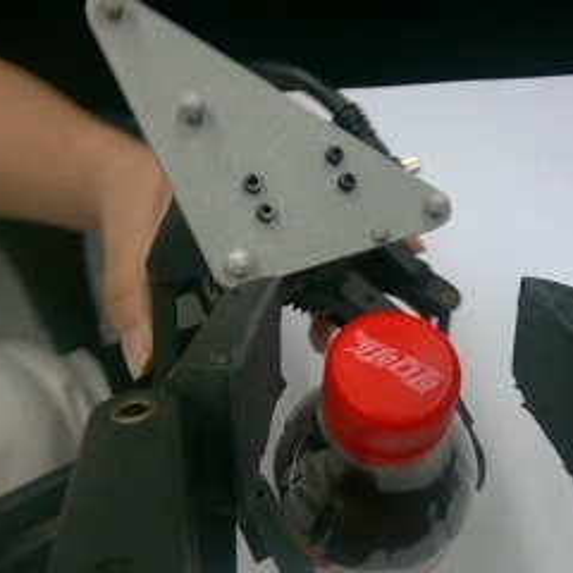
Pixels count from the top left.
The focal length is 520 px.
**Question:** Is the red cap @ <390, 387> narrower than a width of 7 centimeters? Reply YES or NO.
**Answer:** YES

**Question:** Camera stays still; the bottle moves. Right or left to be horizontally centred?
**Answer:** left

**Question:** To be horizontally centred in the wrist-camera photo, does the red cap @ <390, 387> need to move right or left?
**Answer:** left

